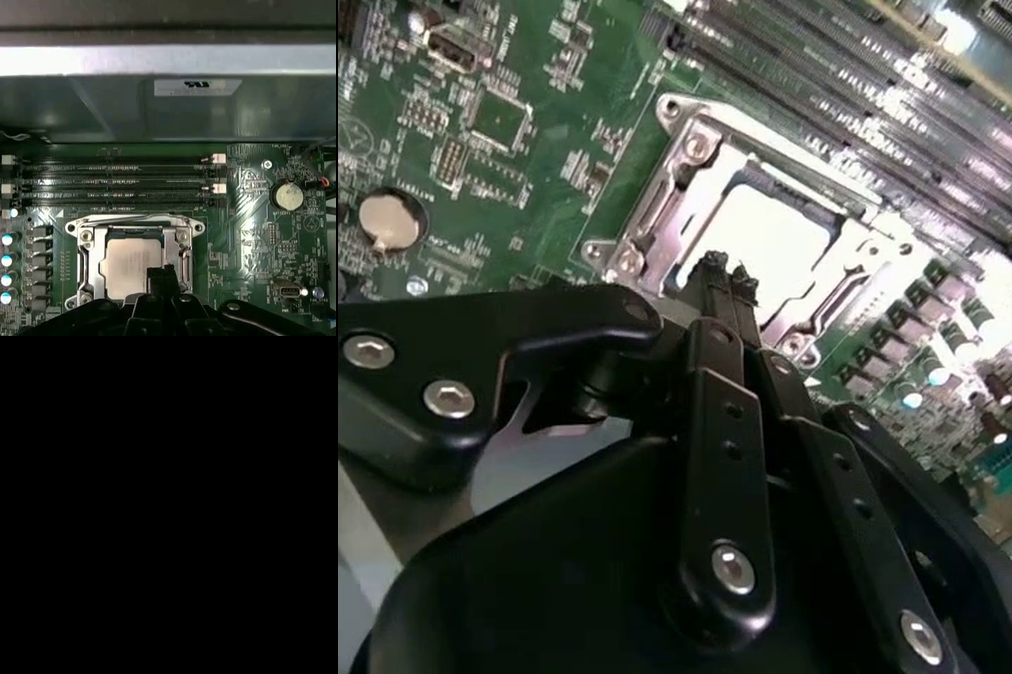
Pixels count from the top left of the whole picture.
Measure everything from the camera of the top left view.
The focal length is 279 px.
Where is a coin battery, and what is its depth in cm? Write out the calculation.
Position in the image: (287, 197)
Opposite edges: (281, 210), (292, 181)
Apparent size = sqrt((292 - 281)**2 + (210 - 181)**2) = 31 px
Physical size ~ 2.2 cm
Depth = focal length * physical size / apparent size = 279 * 2.2 / 31 = 19.8 cm
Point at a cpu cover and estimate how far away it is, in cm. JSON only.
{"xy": [133, 227], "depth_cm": 19.9}
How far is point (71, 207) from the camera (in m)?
0.207
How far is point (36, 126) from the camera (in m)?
0.174
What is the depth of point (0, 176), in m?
0.209
